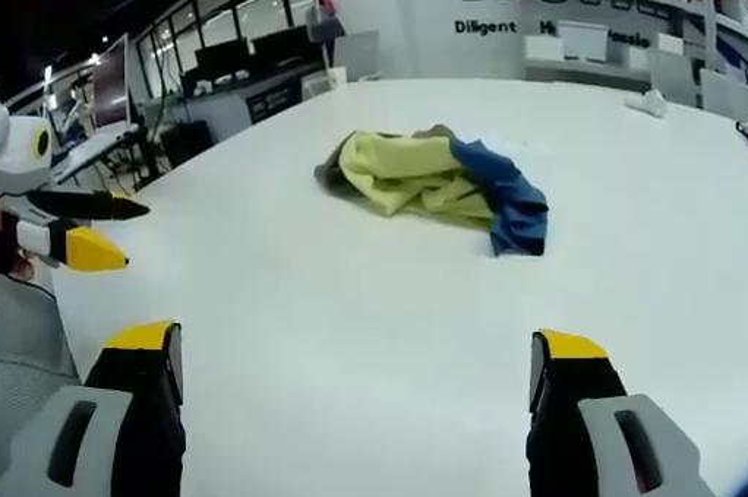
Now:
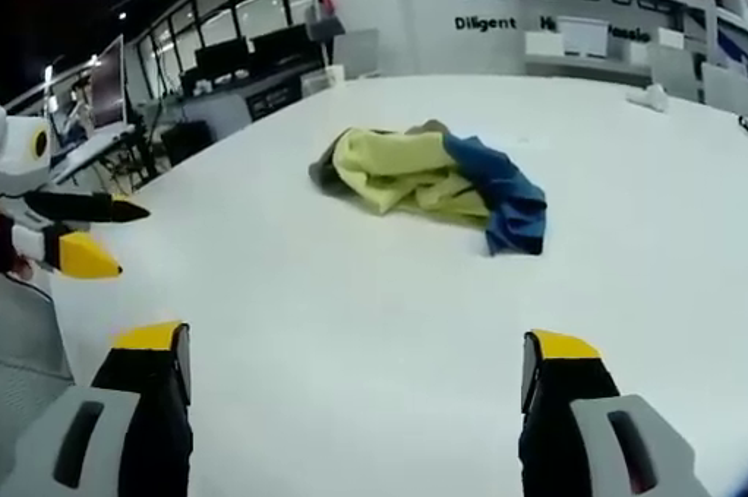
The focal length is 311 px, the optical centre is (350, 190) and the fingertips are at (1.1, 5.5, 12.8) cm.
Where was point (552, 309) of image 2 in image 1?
[554, 309]
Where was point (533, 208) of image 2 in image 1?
[535, 210]
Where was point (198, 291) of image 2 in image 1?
[196, 290]
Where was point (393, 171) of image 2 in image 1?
[400, 174]
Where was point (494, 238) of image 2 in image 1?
[498, 240]
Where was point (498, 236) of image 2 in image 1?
[502, 237]
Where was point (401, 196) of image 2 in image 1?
[408, 198]
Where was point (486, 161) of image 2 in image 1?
[491, 165]
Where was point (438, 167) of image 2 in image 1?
[444, 170]
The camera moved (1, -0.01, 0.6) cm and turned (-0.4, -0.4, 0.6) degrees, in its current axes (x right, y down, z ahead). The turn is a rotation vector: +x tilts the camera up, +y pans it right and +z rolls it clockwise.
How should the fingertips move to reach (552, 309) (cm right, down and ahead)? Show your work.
Same point in image 1: (554, 309)
Lens distortion: too large to triangulate
Estimated depth: about 18.3 cm
Right of the camera: about 15.0 cm
Down from the camera: about 8.8 cm
Offset = (right, down, depth) - fingertips = (15.0, 8.8, 18.3) - (1.1, 5.5, 12.8) = (13.9, 3.3, 5.5) cm
Would the fingertips close on that exact spot? no
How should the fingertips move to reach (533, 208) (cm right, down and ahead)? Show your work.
Same point in image 1: (535, 210)
Lens distortion: too large to triangulate
Estimated depth: about 25.3 cm
Right of the camera: about 17.0 cm
Down from the camera: about 1.6 cm
Offset = (right, down, depth) - fingertips = (17.0, 1.6, 25.3) - (1.1, 5.5, 12.8) = (15.9, -3.9, 12.5) cm
Would the fingertips close on that exact spot? no
